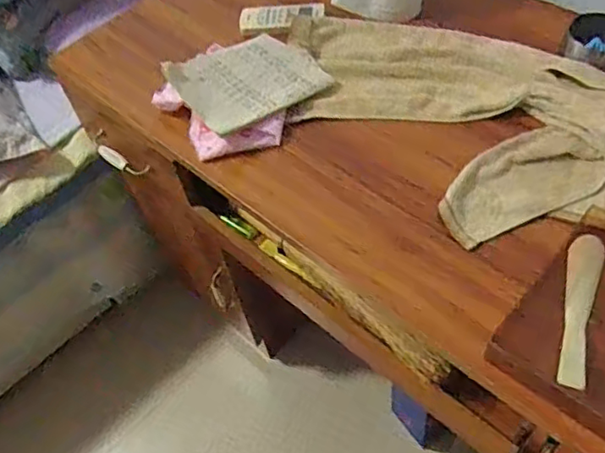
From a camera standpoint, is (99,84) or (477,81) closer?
(477,81)

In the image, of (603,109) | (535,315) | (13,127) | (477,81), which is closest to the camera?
(535,315)

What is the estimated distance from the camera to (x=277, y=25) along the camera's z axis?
2.949 ft

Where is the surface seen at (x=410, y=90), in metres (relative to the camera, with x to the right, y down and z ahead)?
(0.145, -0.183, 0.811)

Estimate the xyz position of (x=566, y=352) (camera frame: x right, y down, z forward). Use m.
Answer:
(0.251, 0.120, 0.571)

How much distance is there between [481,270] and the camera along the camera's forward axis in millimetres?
649

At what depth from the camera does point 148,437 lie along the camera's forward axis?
136.7cm

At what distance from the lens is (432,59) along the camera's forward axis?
824 mm

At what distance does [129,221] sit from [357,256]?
0.684 metres

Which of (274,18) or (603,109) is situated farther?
(274,18)

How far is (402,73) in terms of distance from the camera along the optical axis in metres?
0.821

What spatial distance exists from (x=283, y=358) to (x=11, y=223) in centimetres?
65.0

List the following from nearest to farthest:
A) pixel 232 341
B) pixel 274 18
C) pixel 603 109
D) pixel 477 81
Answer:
pixel 603 109 < pixel 477 81 < pixel 274 18 < pixel 232 341

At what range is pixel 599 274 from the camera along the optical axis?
2.055 ft

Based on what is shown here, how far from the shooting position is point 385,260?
710 mm

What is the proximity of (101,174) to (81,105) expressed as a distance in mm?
181

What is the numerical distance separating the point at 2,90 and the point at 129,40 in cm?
31.8

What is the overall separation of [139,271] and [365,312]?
2.469ft

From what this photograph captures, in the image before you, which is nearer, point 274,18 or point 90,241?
point 274,18

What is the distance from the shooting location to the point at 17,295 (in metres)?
1.174

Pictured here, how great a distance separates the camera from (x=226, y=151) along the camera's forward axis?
0.774m

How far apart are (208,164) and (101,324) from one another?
74.0 centimetres

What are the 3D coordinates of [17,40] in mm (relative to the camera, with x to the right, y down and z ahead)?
(-536, -349, 1147)
